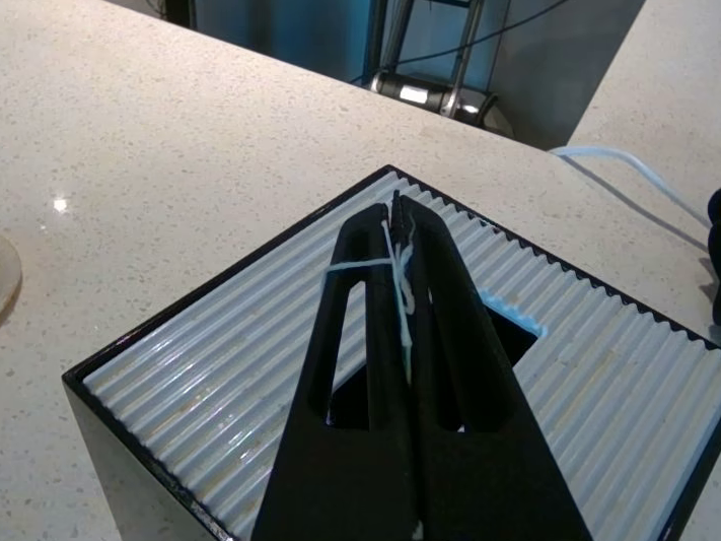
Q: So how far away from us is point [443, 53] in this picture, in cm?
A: 138.4 centimeters.
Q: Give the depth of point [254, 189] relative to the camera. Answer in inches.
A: 17.8 inches.
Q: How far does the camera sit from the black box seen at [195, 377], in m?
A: 0.161 meters.
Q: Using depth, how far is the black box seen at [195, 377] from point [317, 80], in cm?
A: 45.1 centimeters.
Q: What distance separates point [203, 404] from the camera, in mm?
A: 155 millimeters.
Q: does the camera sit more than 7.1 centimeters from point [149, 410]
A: Yes.
